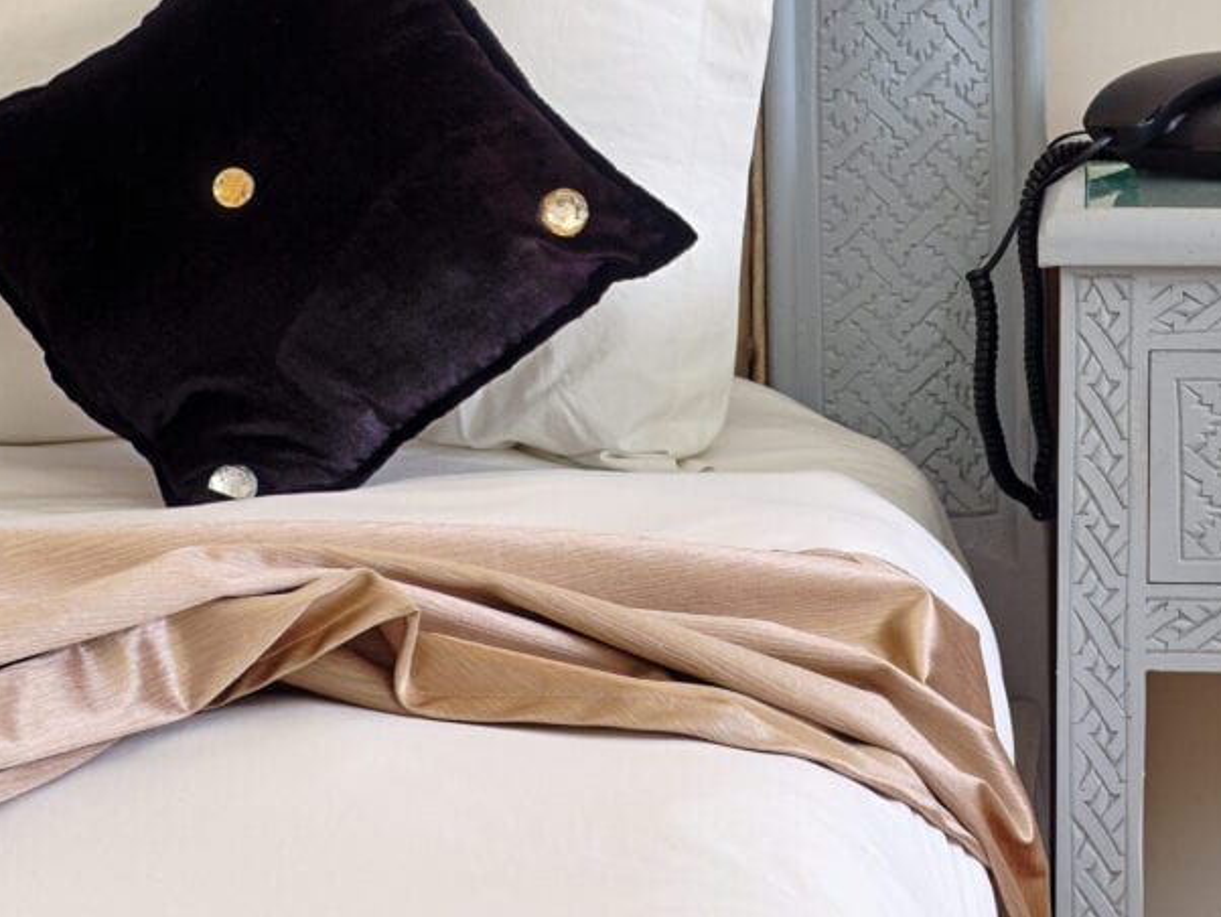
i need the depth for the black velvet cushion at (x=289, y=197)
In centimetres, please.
190.3
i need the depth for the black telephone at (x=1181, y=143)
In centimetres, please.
207.2
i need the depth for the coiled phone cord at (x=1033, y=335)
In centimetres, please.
220.0
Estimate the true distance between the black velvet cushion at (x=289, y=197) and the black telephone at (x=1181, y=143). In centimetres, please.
55.8
